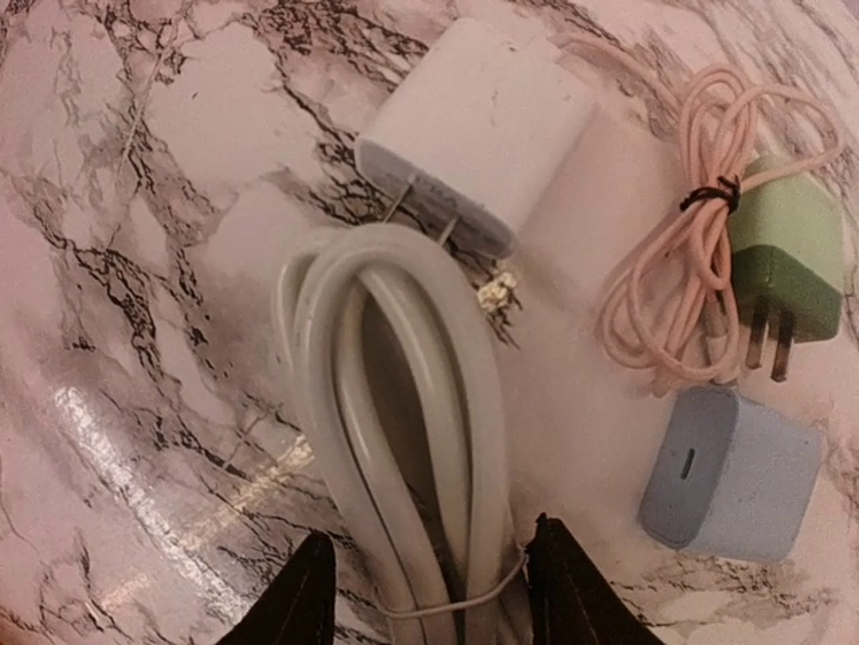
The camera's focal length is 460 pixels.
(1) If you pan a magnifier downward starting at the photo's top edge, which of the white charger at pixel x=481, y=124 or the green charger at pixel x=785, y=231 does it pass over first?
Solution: the white charger
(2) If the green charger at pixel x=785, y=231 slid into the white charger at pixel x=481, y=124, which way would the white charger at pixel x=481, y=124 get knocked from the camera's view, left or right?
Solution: left
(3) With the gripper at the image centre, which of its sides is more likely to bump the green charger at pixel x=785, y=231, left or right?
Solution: right
